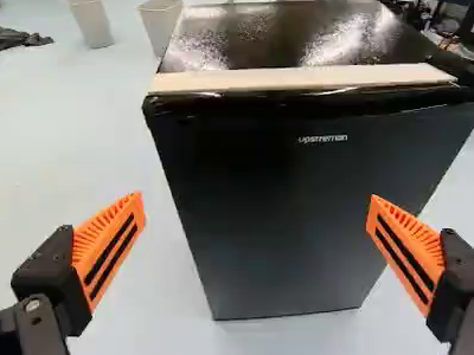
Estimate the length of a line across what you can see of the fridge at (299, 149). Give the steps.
Actual size ≈ 92.7 cm
Endpoints: (212, 317), (377, 1)
Size in the image = sqrt((377 - 212)^2 + (317 - 1)^2) = 356 px
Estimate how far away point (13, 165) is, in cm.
129.7
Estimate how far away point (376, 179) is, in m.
0.467
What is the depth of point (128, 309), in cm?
84.3
